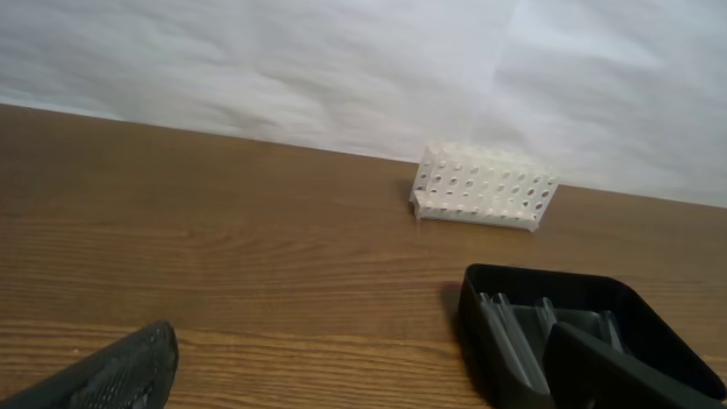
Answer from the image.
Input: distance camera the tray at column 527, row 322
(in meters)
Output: around 0.36 m
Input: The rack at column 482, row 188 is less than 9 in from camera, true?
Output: no
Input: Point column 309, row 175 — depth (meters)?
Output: around 0.54 m
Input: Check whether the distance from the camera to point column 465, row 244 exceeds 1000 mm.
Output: no
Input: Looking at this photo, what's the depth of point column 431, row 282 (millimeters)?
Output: around 391 mm
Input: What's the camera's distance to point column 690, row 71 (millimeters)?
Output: around 623 mm
